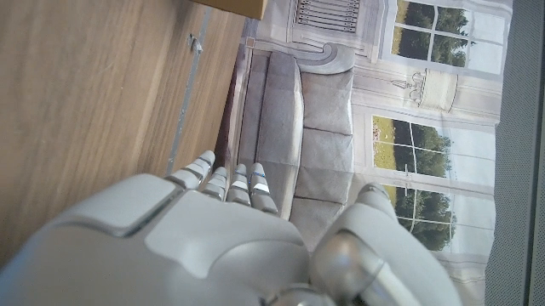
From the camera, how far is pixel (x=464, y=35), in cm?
61.0 centimeters
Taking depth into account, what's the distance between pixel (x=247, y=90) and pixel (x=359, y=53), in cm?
36.5 centimeters
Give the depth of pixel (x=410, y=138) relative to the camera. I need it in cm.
57.8 centimeters
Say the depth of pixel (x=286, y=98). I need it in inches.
21.5 inches
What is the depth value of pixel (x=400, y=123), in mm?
587 millimeters
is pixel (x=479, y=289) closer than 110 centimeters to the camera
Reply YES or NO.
YES
